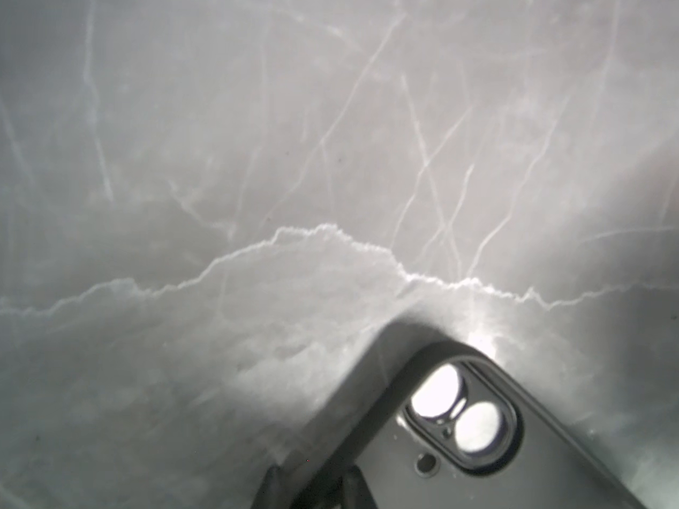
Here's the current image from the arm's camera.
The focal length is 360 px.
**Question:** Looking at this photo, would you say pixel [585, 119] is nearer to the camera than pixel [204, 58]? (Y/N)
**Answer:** N

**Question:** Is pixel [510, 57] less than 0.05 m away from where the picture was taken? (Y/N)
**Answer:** N

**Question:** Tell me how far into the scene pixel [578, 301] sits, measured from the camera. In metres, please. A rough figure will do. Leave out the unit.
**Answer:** 0.11

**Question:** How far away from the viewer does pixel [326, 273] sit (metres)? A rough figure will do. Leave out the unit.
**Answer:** 0.09

